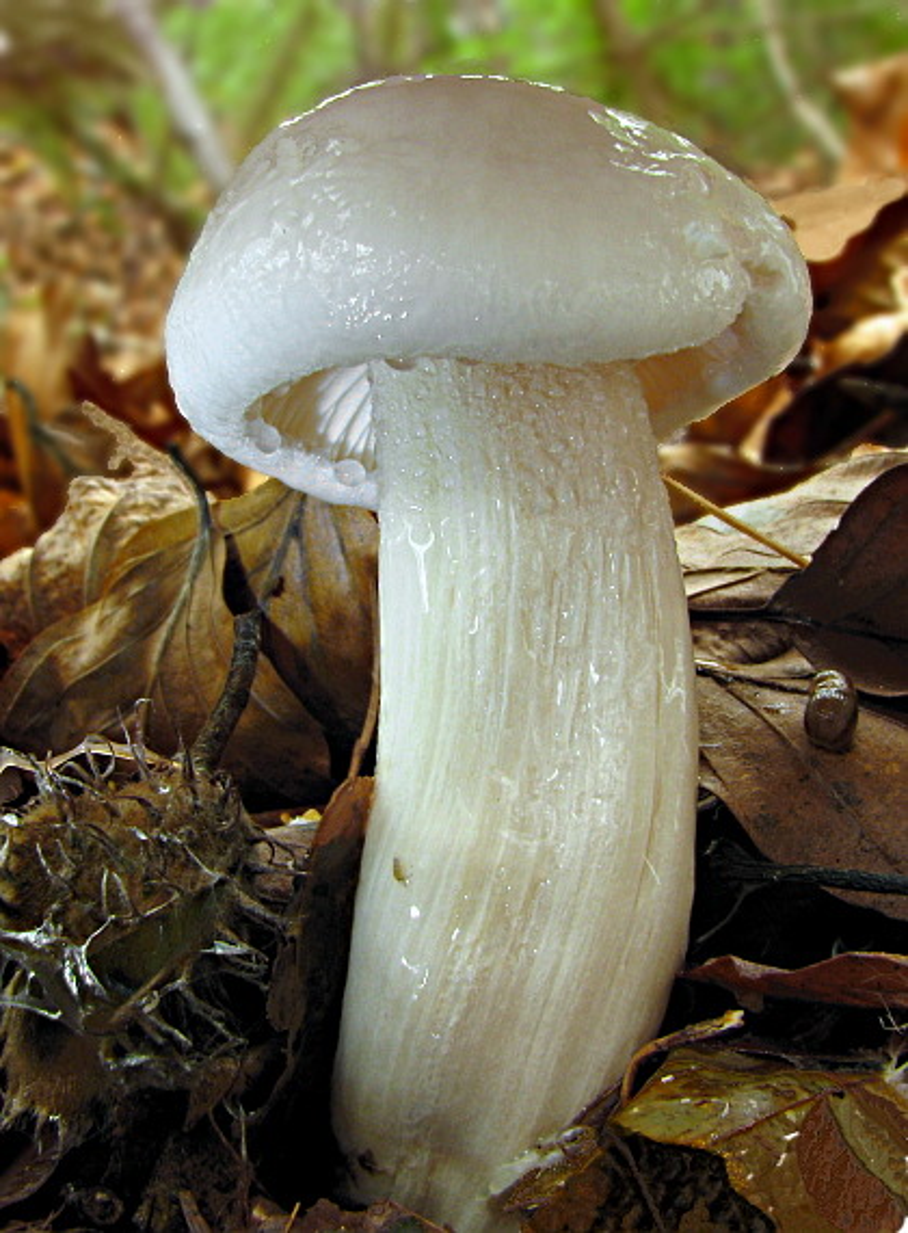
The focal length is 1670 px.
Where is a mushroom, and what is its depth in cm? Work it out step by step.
Pixel: (496, 563)
Opposite edges: (478, 78), (504, 1221)
Size in the image = √((504 − 478)² + (1221 − 78)²) = 1143 px
Actual size ≈ 8.7 cm
Distance = focal length × actual size / size in the image = 1670 × 8.7 / 1143 = 12.7 cm
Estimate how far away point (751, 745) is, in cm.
14.7
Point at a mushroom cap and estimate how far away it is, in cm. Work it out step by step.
Pixel: (470, 267)
Opposite edges: (171, 310), (785, 228)
Size in the image = √((785 − 171)² + (310 − 228)²) = 619 px
Actual size ≈ 4.3 cm
Distance = focal length × actual size / size in the image = 1670 × 4.3 / 619 = 11.6 cm
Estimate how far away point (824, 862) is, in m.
0.137
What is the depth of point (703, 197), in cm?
11.9
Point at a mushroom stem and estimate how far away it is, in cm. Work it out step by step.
Pixel: (511, 775)
Opposite edges: (478, 1229), (550, 366)
Size in the image = √((550 − 478)² + (1229 − 366)²) = 866 px
Actual size ≈ 6.6 cm
Distance = focal length × actual size / size in the image = 1670 × 6.6 / 866 = 12.7 cm
